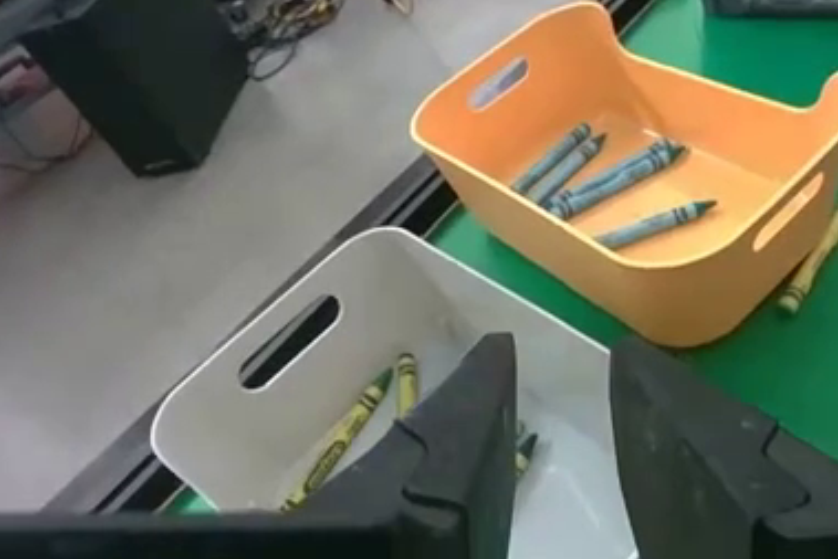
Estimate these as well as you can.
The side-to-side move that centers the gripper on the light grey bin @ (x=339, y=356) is 89 mm left.
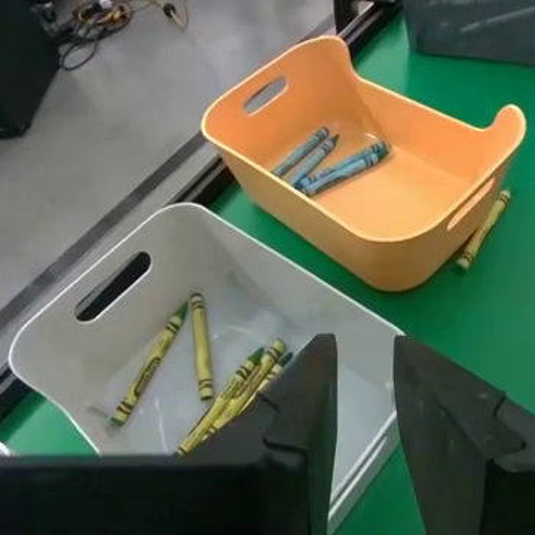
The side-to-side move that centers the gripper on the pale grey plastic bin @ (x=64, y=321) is 164 mm left.
